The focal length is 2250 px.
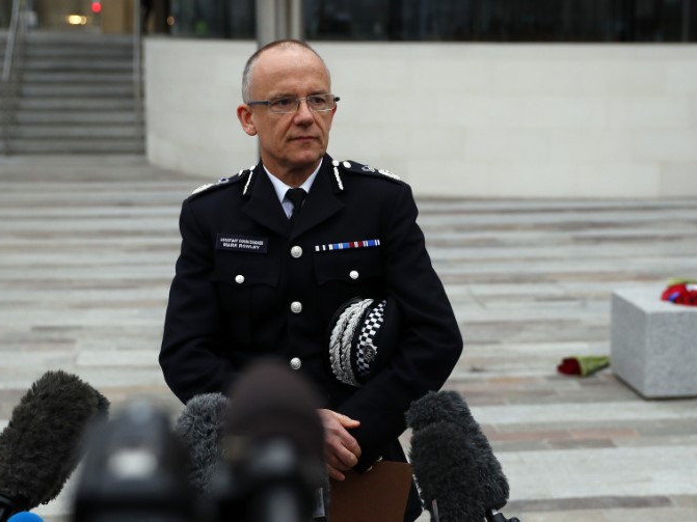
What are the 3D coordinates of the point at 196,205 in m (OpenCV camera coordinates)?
(-0.37, -0.14, 5.56)

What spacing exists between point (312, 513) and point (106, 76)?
130 feet

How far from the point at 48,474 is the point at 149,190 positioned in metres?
24.0

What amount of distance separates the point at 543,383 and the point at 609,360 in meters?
0.66

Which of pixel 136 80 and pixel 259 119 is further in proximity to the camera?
pixel 136 80

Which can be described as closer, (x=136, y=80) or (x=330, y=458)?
(x=330, y=458)

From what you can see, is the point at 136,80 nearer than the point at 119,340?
No

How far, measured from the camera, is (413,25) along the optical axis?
89.9 ft

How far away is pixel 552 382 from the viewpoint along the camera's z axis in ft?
43.1

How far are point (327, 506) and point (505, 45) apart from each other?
23.0 meters

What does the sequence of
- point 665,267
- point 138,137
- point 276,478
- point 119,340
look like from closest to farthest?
point 276,478, point 119,340, point 665,267, point 138,137

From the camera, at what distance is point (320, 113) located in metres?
5.10

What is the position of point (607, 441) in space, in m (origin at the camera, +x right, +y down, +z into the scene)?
(1.28, 0.89, 11.11)

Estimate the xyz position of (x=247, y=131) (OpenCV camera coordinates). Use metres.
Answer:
(-0.24, -0.31, 5.39)

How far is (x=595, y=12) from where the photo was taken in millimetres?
27081

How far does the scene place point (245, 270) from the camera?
538cm

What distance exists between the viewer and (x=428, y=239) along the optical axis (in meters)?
22.0

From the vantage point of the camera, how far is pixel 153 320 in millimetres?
15958

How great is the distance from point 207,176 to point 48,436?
26.2 m

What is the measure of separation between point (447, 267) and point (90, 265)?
3.14m

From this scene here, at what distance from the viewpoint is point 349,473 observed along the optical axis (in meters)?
5.14

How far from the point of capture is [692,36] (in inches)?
1086

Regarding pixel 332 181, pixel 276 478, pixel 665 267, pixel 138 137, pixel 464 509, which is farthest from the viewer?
pixel 138 137
